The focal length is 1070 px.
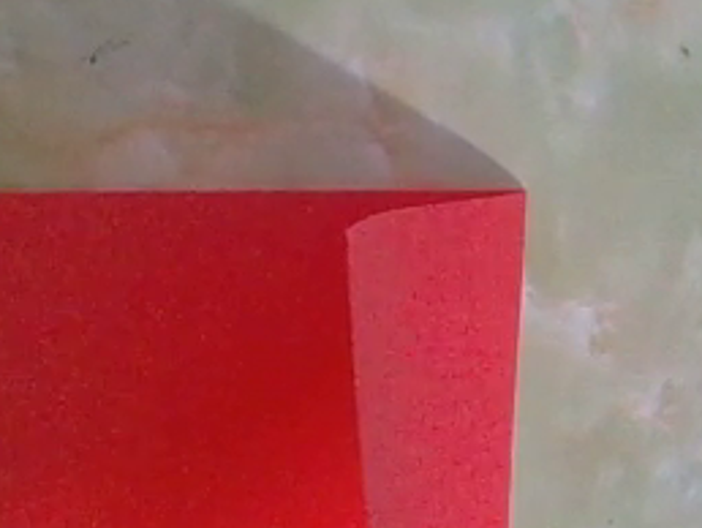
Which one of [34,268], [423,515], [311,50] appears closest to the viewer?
[34,268]

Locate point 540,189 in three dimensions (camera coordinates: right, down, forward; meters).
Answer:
(0.030, -0.012, 0.170)

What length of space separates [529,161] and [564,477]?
0.057 meters

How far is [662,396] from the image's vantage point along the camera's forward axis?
0.206m

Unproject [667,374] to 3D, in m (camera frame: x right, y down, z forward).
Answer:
(0.062, 0.022, 0.206)

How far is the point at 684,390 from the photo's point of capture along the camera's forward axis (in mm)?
212

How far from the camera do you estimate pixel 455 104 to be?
15.4 cm

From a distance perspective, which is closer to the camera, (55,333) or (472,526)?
(55,333)

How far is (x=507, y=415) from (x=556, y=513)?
2.8 centimetres

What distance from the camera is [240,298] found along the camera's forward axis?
12.9 centimetres

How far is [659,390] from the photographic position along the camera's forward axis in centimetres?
20.5

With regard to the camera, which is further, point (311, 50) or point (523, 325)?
point (523, 325)

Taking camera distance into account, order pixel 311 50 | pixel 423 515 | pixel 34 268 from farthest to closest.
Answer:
pixel 423 515 > pixel 311 50 > pixel 34 268

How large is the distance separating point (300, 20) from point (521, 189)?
0.166 feet

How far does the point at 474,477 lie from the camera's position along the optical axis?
0.541ft

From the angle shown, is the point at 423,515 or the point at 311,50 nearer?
the point at 311,50

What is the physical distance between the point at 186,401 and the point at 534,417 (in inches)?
2.88

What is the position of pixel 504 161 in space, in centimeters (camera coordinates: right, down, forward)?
(2.3, -1.5, 16.3)

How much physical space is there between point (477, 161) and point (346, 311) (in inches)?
1.35

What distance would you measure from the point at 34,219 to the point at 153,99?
0.064ft

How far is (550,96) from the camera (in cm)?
16.8

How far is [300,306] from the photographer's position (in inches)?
5.30

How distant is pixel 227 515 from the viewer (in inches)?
5.15
